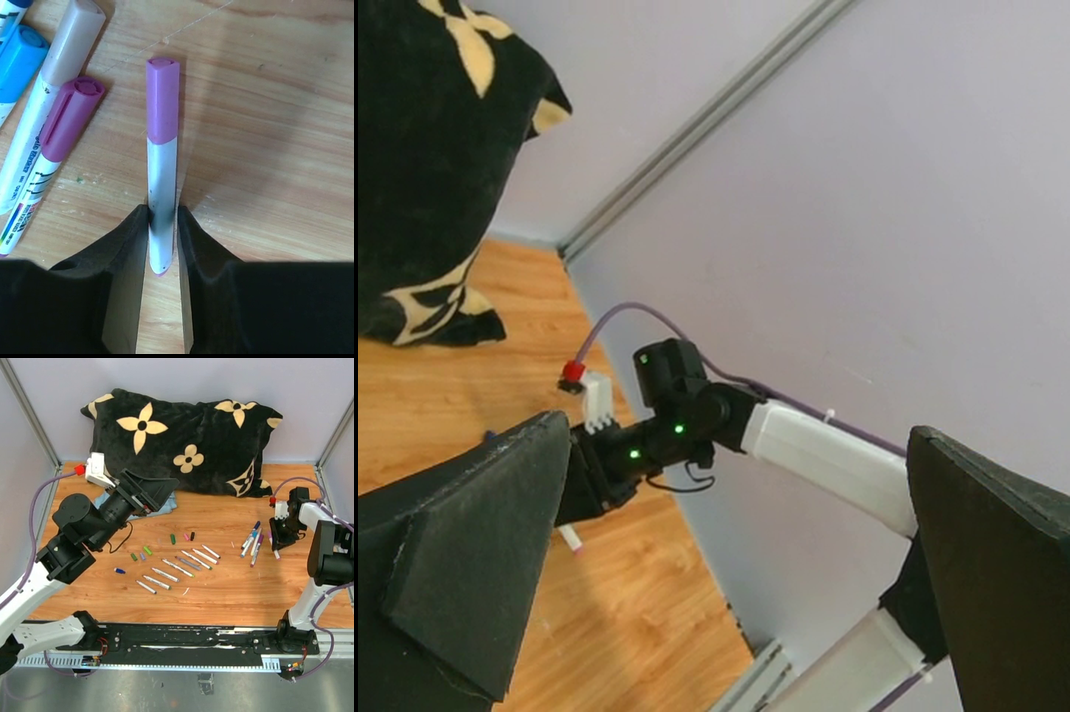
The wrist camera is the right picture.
Which way must you shift to be aligned with the pillow at (358, 148): left or right? left
How far does the hand need to go straight ahead to be even with the pillow at (358, 148) in metres? 0.31 m
